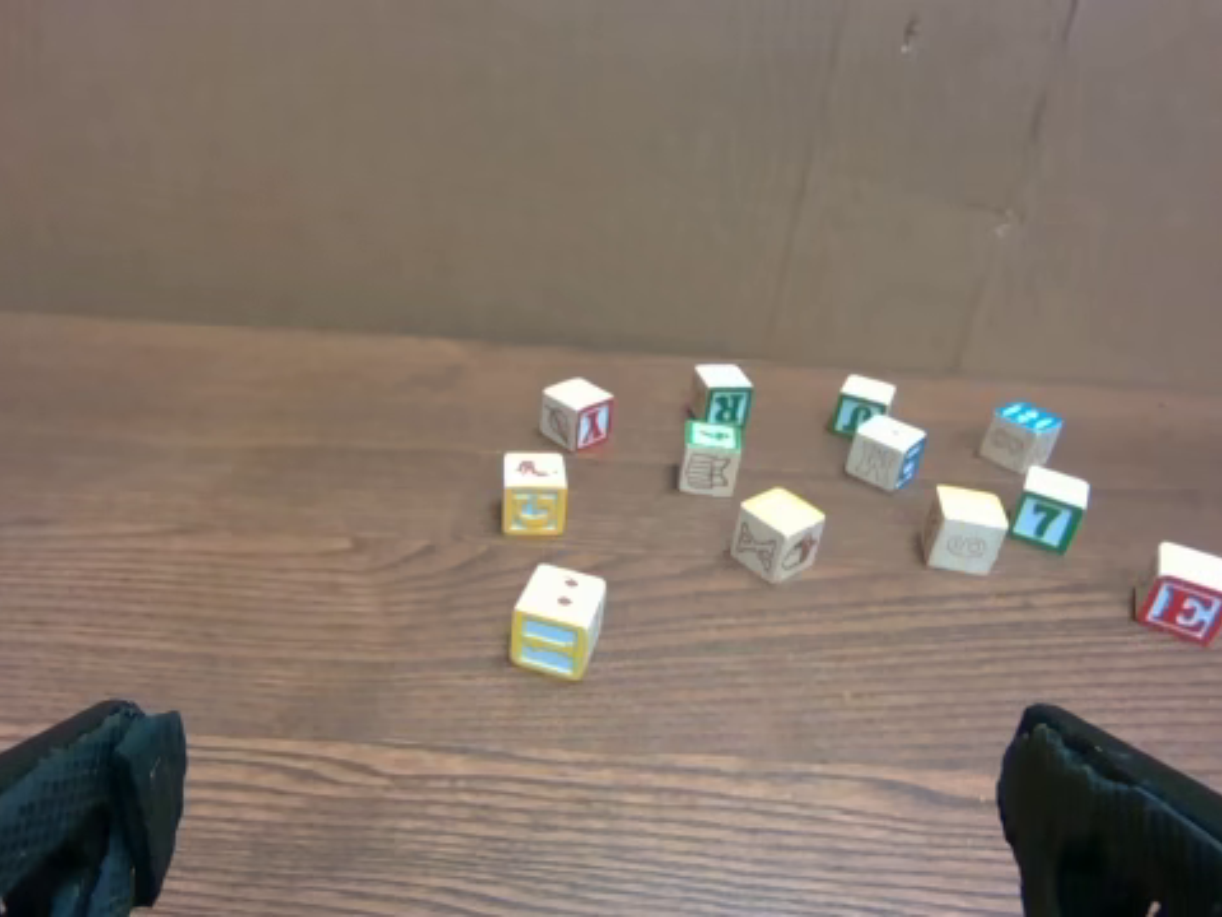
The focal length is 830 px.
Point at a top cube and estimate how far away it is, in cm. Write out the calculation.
Pixel: (576, 406)
Opposite edges: (540, 413), (612, 413)
Apparent size = 612 − 540 = 72 px
Physical size ≈ 4.2 cm
Depth = focal length × physical size ÷ apparent size = 830 × 4.2 ÷ 72 = 48.4 cm
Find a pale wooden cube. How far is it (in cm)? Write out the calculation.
Pixel: (780, 520)
Opposite edges: (754, 572), (798, 498)
Apparent size = √((798 − 754)² + (572 − 498)²) = 86 px
Physical size ≈ 4.1 cm
Depth = focal length × physical size ÷ apparent size = 830 × 4.1 ÷ 86 = 39.6 cm
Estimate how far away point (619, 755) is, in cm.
30.1
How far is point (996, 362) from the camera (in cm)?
63.4
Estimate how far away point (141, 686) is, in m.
0.312
